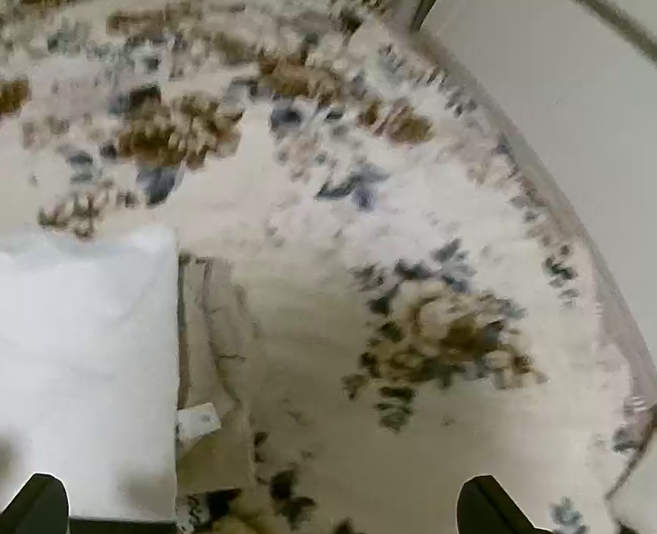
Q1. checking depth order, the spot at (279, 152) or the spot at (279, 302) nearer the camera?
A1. spot at (279, 302)

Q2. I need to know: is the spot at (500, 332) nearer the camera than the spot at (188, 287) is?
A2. no

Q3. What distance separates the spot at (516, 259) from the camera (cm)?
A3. 58.1

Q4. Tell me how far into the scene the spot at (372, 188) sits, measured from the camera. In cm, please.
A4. 56.5

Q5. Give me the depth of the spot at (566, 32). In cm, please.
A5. 82.7

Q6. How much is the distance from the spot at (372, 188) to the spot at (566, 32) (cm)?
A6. 68.8

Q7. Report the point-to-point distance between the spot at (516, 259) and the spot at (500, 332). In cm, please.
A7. 13.2

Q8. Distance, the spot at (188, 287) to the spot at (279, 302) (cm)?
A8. 12.9

